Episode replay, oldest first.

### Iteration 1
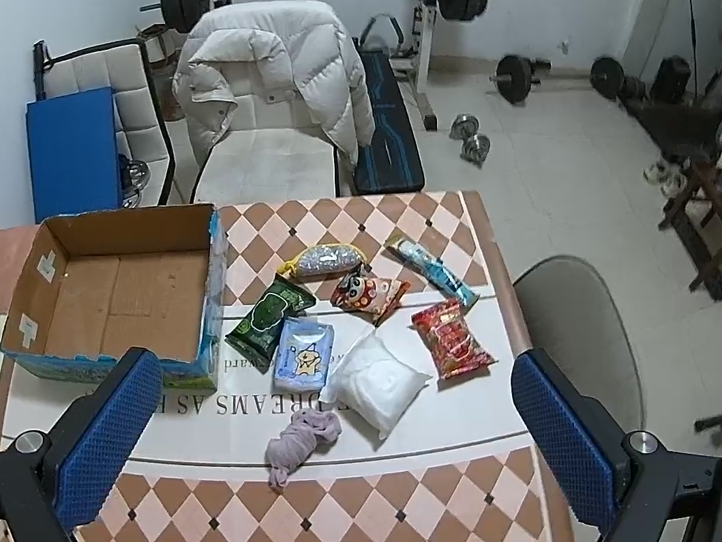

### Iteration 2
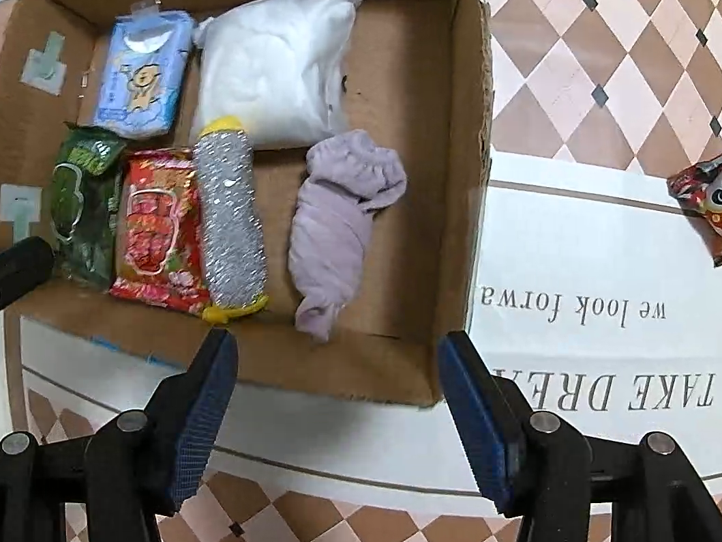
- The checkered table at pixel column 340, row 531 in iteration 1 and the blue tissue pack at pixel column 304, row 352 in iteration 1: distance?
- 24.8 centimeters
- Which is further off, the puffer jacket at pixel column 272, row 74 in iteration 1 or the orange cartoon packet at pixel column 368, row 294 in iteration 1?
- the puffer jacket
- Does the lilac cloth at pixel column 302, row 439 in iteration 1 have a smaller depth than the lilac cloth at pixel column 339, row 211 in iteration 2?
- no
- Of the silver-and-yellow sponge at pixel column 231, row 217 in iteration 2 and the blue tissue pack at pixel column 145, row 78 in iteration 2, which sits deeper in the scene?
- the blue tissue pack
